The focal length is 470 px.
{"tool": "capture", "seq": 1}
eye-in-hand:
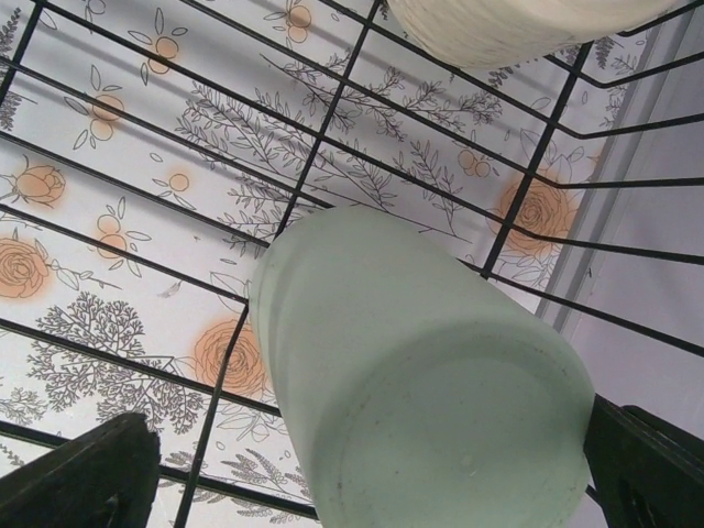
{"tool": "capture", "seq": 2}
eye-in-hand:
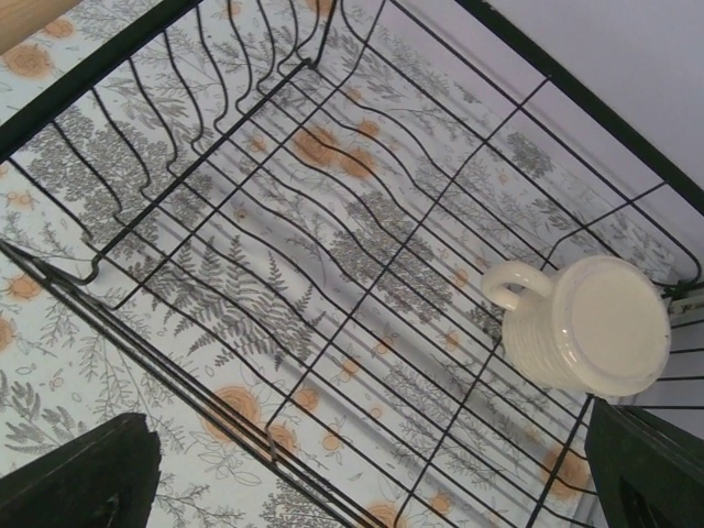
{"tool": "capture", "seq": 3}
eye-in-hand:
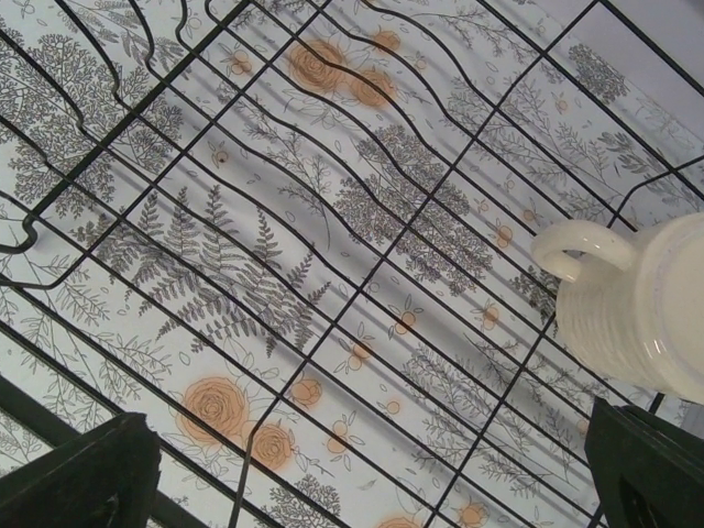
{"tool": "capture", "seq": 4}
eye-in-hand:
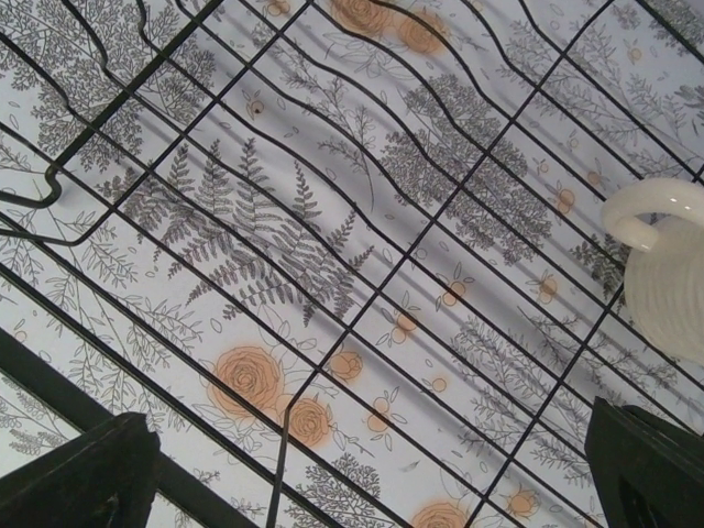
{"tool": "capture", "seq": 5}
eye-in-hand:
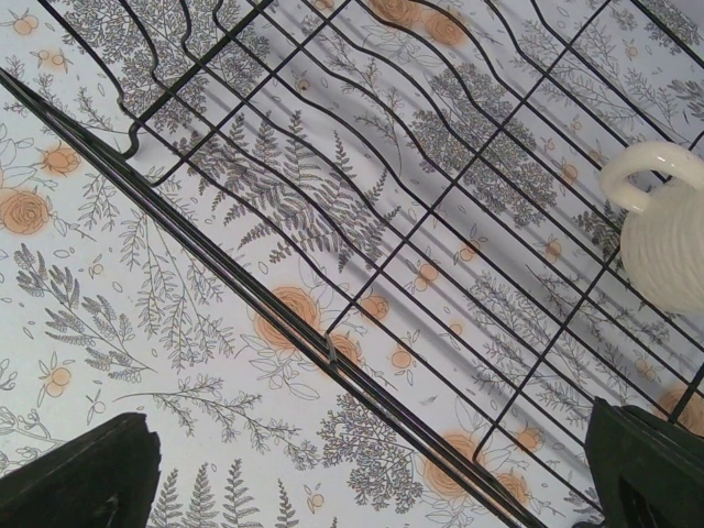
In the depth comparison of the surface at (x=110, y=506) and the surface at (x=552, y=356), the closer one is the surface at (x=110, y=506).
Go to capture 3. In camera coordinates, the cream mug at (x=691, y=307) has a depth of 23.0 centimetres.
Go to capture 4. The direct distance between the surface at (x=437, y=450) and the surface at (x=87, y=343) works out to 20.7 centimetres.
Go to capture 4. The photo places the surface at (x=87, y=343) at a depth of 26.1 centimetres.
